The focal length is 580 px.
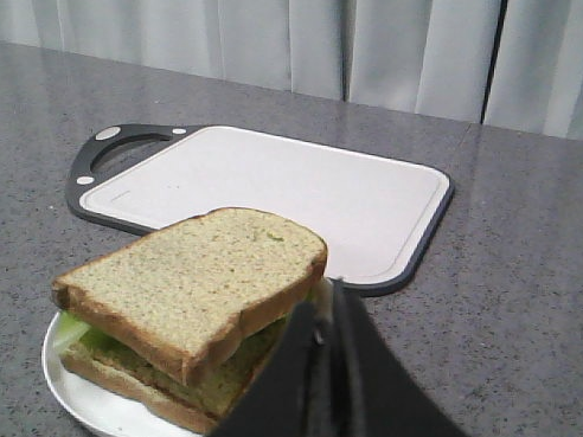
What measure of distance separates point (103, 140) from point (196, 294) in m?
0.36

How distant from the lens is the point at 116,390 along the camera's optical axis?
1.119ft

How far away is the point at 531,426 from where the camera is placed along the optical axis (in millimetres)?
331

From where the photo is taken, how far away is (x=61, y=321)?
1.181 feet

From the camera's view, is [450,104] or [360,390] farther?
[450,104]

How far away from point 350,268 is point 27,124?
0.47 meters

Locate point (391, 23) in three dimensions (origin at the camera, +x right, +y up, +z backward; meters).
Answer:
(0.133, 0.260, -0.759)

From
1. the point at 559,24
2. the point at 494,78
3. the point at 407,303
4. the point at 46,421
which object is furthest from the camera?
the point at 494,78

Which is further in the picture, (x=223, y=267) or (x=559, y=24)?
(x=559, y=24)

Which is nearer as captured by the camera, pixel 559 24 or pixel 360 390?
pixel 360 390

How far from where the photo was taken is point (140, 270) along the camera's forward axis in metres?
0.35

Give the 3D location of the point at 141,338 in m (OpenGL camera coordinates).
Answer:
(-0.075, -0.060, -0.302)

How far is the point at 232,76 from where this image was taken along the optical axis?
35.06 inches

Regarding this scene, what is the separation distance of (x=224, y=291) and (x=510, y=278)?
0.798 feet

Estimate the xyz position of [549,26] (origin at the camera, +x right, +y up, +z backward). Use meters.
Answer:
(0.310, 0.230, -0.681)

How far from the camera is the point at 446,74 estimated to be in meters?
0.75

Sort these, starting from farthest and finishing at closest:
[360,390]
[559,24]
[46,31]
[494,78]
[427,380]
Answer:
[46,31] > [494,78] > [559,24] > [427,380] > [360,390]

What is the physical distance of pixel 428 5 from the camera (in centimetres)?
73.9

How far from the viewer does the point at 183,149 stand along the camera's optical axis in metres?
0.65

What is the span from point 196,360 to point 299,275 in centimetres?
8.4

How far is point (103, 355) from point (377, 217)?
0.27 meters

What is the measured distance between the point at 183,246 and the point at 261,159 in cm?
27.0

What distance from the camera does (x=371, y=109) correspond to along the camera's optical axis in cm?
80.4
